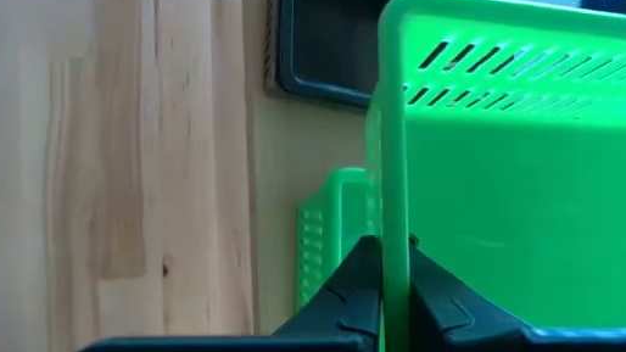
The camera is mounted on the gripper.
Input: Estimate the camera's range to point (236, 123). (Unit: cm) Answer in a sentence.
Output: The depth is 37.5 centimetres.
Input: Estimate the distance from the camera to point (459, 140). (Unit: cm) Tell me briefly.
Output: Around 15.4 centimetres.
Input: At what distance from the camera does point (458, 229) appear? (Unit: cm) Tell me briefly.
Output: 15.2 centimetres from the camera.
Input: Point (395, 180) closer than point (227, 73)? True or false?
Output: true
